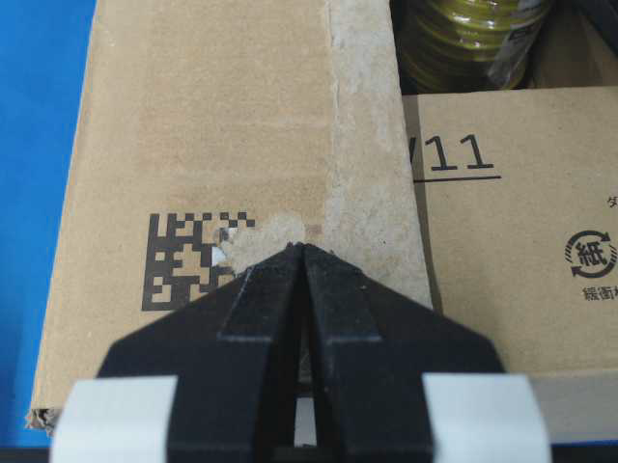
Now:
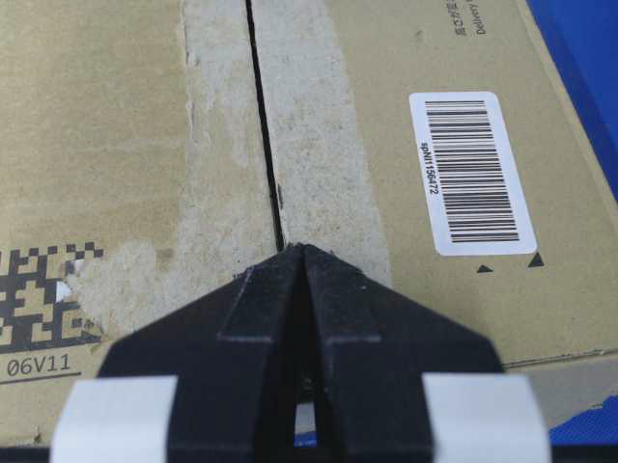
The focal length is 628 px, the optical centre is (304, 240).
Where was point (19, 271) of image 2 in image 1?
[176, 234]
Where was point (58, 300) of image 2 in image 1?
[214, 264]
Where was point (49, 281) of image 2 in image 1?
[205, 245]
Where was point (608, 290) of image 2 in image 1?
out of view
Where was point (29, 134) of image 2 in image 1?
[182, 104]
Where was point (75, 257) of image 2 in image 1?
[229, 224]
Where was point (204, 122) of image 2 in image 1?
[348, 105]
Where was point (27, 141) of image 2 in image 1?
[180, 110]
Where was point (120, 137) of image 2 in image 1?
[268, 113]
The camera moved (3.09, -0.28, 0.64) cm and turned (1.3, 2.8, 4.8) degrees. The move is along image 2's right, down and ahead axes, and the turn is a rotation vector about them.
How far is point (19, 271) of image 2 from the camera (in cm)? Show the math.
In image 1: (176, 234)
Lens distortion: small
With the camera's turn undone = (176, 234) rotated by (-1.3, -2.8, -4.8) degrees = (144, 260)
Shift in x = 144 - 19 = 125 px
Pixels from centre = 144 - 304 = -160 px
Depth = (focal length * move right - pixels from centre * move ahead) / shift = (628 * 3.09 - (-160) * 0.64) / 125 = (1940.52 - (-102.4)) / 125 = 2042.92 / 125 = 16.3 cm
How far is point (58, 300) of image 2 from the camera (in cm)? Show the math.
In image 1: (214, 264)
Lens distortion: small
With the camera's turn undone = (214, 264) rotated by (-1.3, -2.8, -4.8) degrees = (185, 287)
Shift in x = 185 - 58 = 127 px
Pixels from centre = 185 - 304 = -119 px
Depth = (focal length * move right - pixels from centre * move ahead) / shift = (628 * 3.09 - (-119) * 0.64) / 127 = (1940.52 - (-76.16)) / 127 = 2016.68 / 127 = 15.9 cm
